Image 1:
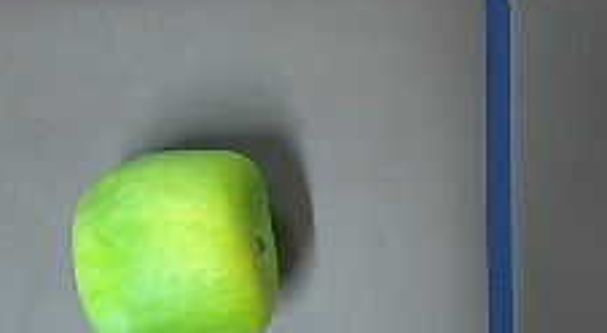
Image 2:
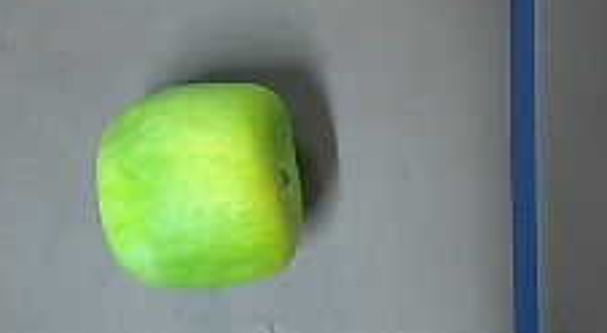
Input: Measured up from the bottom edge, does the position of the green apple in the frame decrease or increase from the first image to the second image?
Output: increase
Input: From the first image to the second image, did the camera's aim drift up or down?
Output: down
